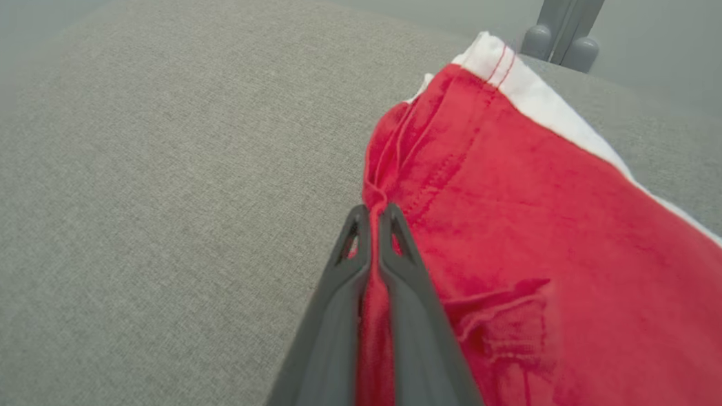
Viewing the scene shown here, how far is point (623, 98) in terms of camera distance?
0.847 ft

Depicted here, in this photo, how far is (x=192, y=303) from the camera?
189 millimetres

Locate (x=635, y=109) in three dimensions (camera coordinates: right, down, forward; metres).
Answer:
(0.211, -0.072, 0.251)

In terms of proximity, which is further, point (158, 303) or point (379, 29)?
point (379, 29)

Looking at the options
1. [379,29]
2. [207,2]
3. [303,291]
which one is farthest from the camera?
[207,2]

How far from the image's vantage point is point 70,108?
292 mm

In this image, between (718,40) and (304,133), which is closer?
(304,133)

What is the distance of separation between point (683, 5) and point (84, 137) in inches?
26.31

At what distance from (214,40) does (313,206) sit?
22.9 centimetres

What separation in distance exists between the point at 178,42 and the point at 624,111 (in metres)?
0.402

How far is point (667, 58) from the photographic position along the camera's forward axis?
0.443 m

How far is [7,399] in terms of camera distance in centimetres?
18.1

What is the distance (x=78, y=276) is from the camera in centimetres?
20.6

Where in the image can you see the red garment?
(541,250)

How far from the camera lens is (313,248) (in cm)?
19.8

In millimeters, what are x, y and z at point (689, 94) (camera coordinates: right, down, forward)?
(474, -155, 461)

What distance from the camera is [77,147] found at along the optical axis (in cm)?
26.3

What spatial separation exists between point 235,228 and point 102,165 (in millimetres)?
131
